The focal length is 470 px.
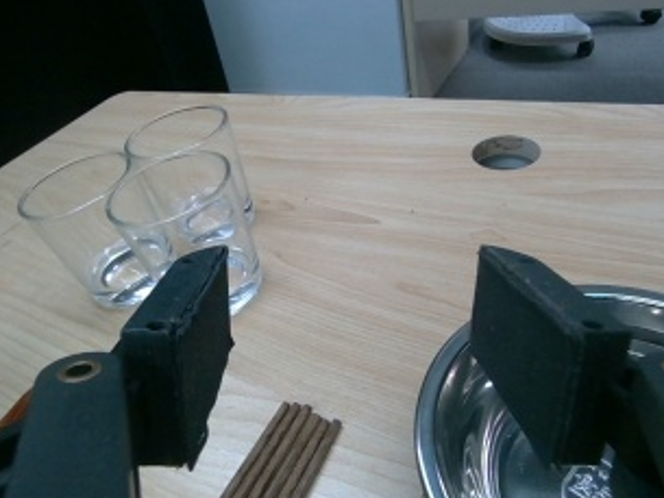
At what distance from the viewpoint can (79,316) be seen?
0.322 meters

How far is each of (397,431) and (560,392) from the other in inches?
6.32

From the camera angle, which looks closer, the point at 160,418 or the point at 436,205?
the point at 160,418

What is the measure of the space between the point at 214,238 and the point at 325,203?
0.405 feet

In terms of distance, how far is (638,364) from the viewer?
0.068 metres

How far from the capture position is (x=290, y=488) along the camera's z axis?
20.6cm

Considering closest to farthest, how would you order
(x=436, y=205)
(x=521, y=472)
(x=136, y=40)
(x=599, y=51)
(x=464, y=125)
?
(x=521, y=472)
(x=436, y=205)
(x=464, y=125)
(x=136, y=40)
(x=599, y=51)

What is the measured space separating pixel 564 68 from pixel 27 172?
172.2 centimetres

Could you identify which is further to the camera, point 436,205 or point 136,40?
point 136,40

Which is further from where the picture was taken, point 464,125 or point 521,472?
point 464,125

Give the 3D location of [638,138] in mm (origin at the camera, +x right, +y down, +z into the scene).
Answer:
(223, -81, 351)

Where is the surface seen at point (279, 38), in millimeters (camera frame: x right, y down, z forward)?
(-182, -733, 1632)

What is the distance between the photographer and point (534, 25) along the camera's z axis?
5.740 feet

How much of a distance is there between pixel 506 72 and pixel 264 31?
88.3 centimetres

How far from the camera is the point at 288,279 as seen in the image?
311 mm

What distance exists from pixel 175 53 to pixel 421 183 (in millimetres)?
1473

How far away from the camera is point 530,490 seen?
18.6 cm

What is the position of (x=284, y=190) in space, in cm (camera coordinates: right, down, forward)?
(-4.0, -4.8, 39.0)

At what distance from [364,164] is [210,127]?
130mm

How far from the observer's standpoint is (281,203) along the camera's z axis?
1.242ft

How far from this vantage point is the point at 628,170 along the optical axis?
32.7 centimetres

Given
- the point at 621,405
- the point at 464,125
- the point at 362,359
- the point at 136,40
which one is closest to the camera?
the point at 621,405

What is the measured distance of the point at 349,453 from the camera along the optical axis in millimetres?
216
